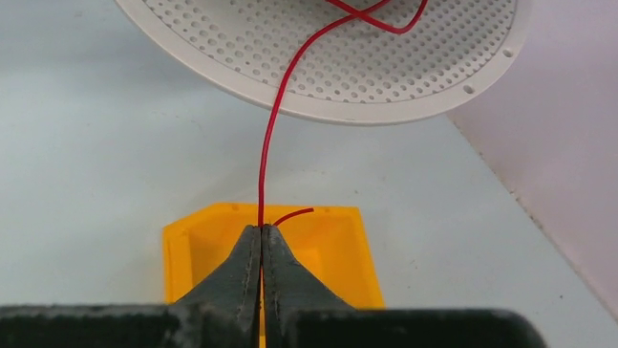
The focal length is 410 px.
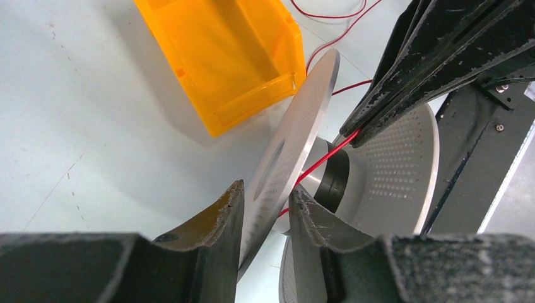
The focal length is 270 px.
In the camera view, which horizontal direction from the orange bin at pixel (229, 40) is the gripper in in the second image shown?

right

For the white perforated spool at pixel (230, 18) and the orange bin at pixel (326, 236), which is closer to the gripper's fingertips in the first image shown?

the white perforated spool

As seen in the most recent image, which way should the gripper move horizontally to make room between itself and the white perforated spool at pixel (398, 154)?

left

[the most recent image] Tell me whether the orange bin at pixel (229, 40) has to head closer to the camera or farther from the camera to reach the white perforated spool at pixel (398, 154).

closer

